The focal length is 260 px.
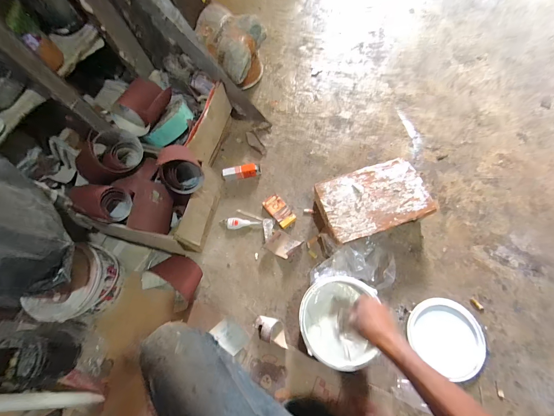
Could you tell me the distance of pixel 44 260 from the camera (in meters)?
0.43

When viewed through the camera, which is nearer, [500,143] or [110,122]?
[110,122]

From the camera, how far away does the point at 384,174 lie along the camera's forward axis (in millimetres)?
701

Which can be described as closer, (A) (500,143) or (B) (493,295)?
(B) (493,295)

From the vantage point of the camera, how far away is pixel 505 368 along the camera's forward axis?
60.0 centimetres

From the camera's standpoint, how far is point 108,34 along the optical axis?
684 millimetres

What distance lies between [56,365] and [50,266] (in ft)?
1.08

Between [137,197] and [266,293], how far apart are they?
407mm

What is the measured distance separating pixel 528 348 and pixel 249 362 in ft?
2.22

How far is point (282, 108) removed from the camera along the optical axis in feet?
3.09

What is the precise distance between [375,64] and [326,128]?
1.189 ft

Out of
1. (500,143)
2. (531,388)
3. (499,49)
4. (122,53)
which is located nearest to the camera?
(531,388)

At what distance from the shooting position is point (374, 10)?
1121 mm

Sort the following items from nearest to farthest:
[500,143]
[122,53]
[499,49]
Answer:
[122,53] → [500,143] → [499,49]

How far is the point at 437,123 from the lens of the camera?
34.06 inches

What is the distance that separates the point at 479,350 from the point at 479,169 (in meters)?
0.51

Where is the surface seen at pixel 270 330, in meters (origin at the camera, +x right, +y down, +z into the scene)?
(-0.016, 0.295, 0.608)

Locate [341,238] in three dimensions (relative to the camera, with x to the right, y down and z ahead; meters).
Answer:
(0.164, 0.077, 0.647)

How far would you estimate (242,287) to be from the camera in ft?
2.32

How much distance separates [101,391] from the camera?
621 millimetres

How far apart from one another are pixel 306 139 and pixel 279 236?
1.212 feet

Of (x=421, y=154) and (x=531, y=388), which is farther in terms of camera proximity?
(x=421, y=154)

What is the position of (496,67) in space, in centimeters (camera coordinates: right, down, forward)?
(82.0, -52.3, 95.1)
